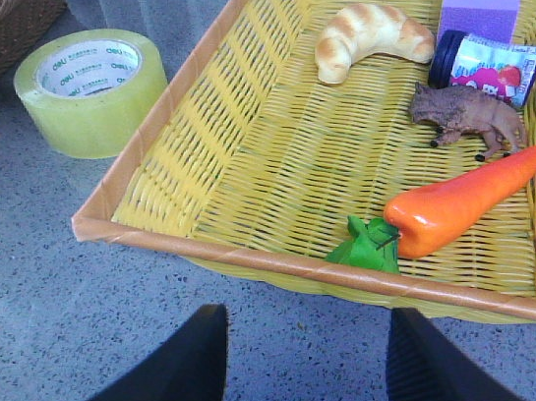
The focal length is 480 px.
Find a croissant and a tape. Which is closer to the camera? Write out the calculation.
Croissant: pixel (363, 30), depth ≈ 41.9 cm
Tape: pixel (89, 114), depth ≈ 35.5 cm
Compare the depths: 35.5 < 41.9
Closer: tape
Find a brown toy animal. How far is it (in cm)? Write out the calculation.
Location: (461, 109)
Edges: (411, 103), (526, 140)
Apparent size = √((526 - 411)² + (140 - 103)²) = 121 px
True size ≈ 9.0 cm
Distance from the camera = focal length × true size / apparent size = 480 × 9.0 / 121 = 35.7 cm
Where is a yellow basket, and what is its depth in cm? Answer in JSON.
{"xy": [243, 175], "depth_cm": 35.5}
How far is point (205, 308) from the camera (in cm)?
10.7
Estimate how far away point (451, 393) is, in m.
0.08
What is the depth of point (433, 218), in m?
0.29
